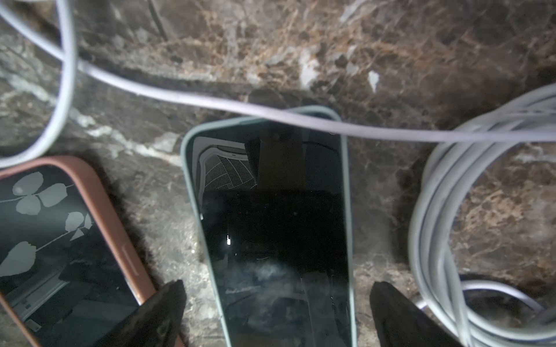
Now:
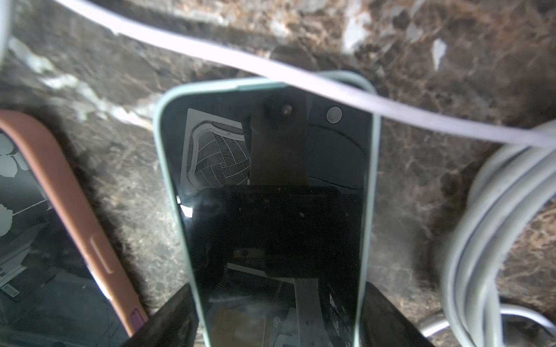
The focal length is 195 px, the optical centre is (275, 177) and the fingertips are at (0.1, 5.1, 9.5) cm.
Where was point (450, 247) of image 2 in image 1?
[411, 230]
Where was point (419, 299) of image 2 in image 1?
[399, 281]
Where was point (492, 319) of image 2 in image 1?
[455, 288]
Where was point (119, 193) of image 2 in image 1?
[142, 210]
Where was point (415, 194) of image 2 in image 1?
[377, 189]
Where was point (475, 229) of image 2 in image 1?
[426, 212]
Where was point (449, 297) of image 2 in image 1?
[418, 273]
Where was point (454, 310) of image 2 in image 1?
[424, 285]
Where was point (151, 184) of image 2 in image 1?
[166, 201]
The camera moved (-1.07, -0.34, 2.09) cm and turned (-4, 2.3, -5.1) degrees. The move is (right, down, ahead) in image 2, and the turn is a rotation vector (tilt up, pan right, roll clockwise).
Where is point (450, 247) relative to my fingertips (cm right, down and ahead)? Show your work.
Same point in image 1: (411, 230)
Lens distortion: small
With the camera's turn undone = (411, 230) rotated by (4, -2.3, 5.1) degrees = (393, 225)
Shift in x = 393 - 450 = -57 px
Pixels from centre = 393 - 275 = 118 px
Depth = (focal length × move right - pixels from centre × move ahead) / shift = (195 × (-1.07) - 118 × 2.09) / (-57) = (-208.65 - 246.62) / (-57) = -455.27 / (-57) = 8.0 cm
Right of the camera ≈ 7.2 cm
Down from the camera ≈ 2.7 cm
From the fingertips = (right, down, depth) - fingertips = (7.2, 2.7, 8.0) - (0.1, 5.1, 9.5) = (7.1, -2.4, -1.5) cm
Between the fingers? no
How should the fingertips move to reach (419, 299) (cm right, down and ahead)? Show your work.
Same point in image 1: (399, 281)
Lens distortion: small
With the camera's turn undone = (399, 281) rotated by (4, -2.3, 5.1) degrees = (376, 272)
Shift in x = 376 - 419 = -43 px
Pixels from centre = 376 - 275 = 101 px
Depth = (focal length × move right - pixels from centre × move ahead) / shift = (195 × (-1.07) - 101 × 2.09) / (-43) = (-208.65 - 211.09) / (-43) = -419.74 / (-43) = 9.8 cm
Right of the camera ≈ 7.3 cm
Down from the camera ≈ 5.7 cm
From the fingertips = (right, down, depth) - fingertips = (7.3, 5.7, 9.8) - (0.1, 5.1, 9.5) = (7.2, 0.6, 0.3) cm
Between the fingers? no
